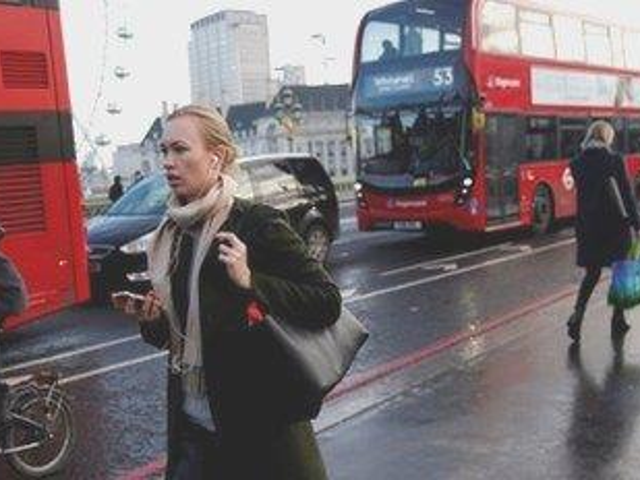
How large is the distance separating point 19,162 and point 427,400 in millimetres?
4505

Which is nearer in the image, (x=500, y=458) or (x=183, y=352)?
(x=183, y=352)

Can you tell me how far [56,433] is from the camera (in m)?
5.03

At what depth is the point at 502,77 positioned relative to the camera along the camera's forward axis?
14.9 meters

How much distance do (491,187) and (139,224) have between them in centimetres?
640

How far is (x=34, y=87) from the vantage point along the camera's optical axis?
832cm

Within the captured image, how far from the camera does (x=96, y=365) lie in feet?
25.1

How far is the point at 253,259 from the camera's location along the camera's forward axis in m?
2.32

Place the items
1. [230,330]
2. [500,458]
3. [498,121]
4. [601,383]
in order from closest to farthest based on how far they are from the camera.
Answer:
[230,330], [500,458], [601,383], [498,121]

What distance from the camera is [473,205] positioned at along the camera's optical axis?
1467 cm

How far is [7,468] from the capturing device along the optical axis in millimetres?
5060

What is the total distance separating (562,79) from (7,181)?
37.7ft

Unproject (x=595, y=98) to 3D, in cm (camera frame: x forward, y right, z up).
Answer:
(1785, 541, 279)

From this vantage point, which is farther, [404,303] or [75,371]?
[404,303]

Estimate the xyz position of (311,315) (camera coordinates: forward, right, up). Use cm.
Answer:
(228, -2, -19)

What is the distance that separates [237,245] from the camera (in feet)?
7.05

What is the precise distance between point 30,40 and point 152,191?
4228mm

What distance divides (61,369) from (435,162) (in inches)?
347

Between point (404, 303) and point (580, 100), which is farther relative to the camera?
point (580, 100)

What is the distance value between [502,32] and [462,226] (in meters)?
3.26

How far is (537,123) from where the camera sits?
52.8ft

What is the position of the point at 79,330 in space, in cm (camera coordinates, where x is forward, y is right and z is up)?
(936, -250, -94)

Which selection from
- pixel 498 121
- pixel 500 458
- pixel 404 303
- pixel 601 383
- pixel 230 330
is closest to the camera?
pixel 230 330
